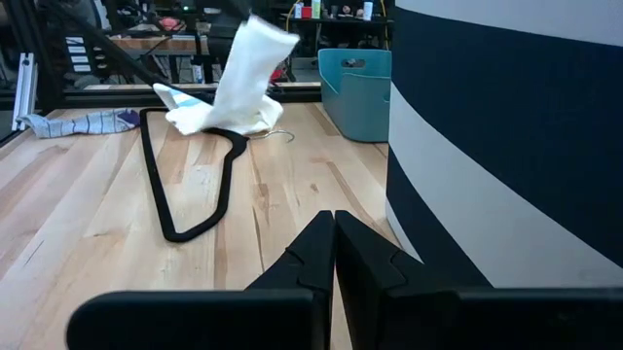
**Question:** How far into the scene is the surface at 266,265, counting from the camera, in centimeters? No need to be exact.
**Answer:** In camera coordinates, the surface at 266,265 has a depth of 31 cm.

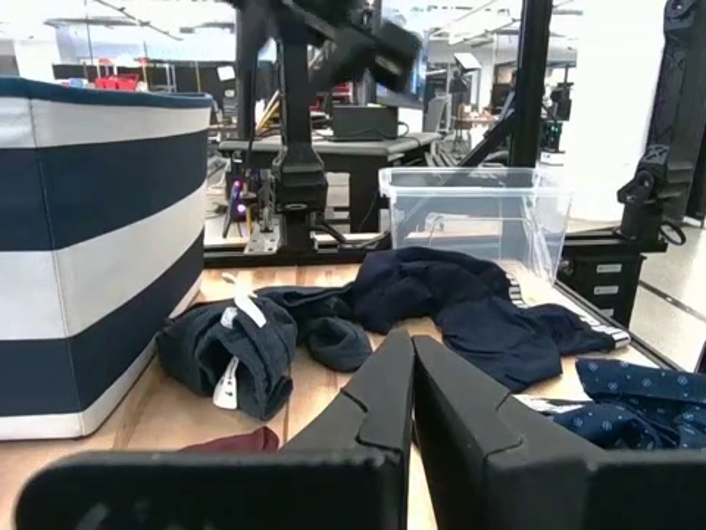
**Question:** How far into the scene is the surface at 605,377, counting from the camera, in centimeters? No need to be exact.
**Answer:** In camera coordinates, the surface at 605,377 has a depth of 37 cm.

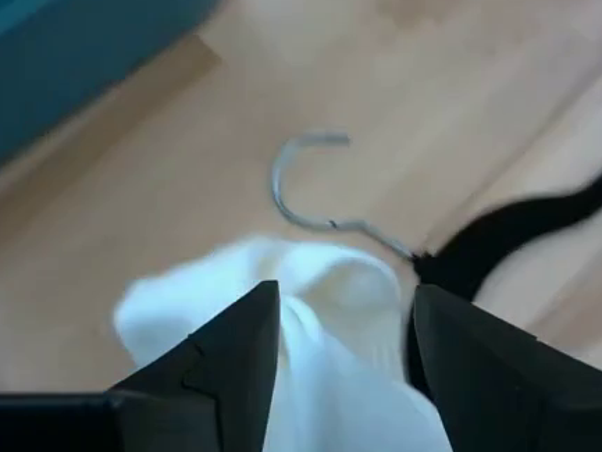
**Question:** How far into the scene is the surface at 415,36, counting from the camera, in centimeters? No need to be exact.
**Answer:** In camera coordinates, the surface at 415,36 has a depth of 28 cm.

